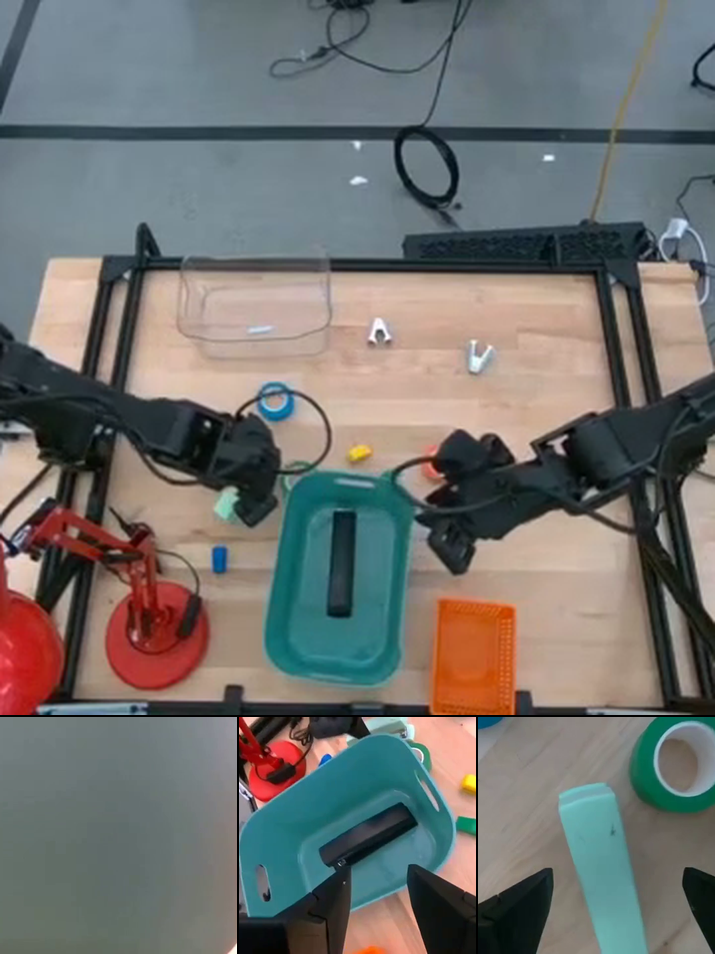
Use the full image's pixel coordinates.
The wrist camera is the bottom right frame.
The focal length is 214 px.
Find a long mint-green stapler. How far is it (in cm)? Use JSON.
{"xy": [599, 868], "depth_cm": 10.1}
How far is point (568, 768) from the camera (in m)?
0.142
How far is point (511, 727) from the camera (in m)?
0.136
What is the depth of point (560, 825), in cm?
14.7
